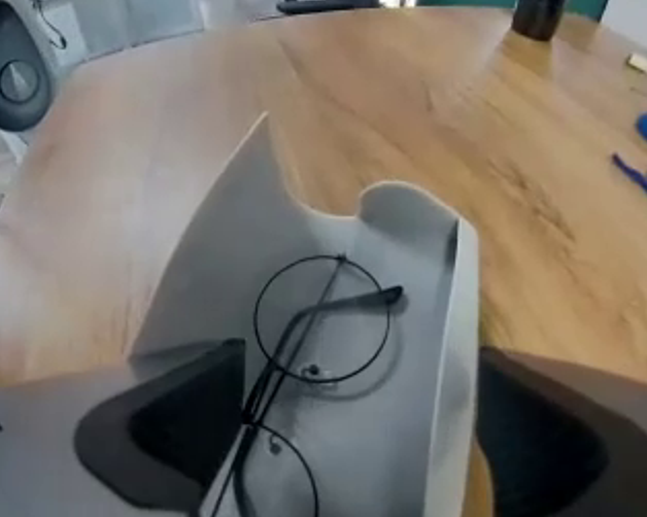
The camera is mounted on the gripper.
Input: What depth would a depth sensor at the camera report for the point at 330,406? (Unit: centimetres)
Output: 11.8cm
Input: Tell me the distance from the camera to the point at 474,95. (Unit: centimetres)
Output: 22.3cm
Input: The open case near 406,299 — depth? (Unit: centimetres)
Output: 13.7cm
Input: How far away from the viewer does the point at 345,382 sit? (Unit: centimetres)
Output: 12.3cm
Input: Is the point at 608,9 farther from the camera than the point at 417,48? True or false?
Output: True
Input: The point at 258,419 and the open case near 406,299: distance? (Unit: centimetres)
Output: 7.8cm
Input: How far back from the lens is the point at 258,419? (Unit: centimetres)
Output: 11.7cm
